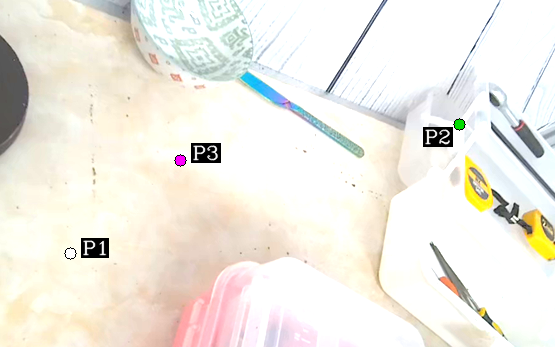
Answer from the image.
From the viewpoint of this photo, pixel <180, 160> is 377 mm away.
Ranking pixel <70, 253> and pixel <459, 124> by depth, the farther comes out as pixel <459, 124>.
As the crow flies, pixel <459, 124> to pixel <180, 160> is 360 mm.
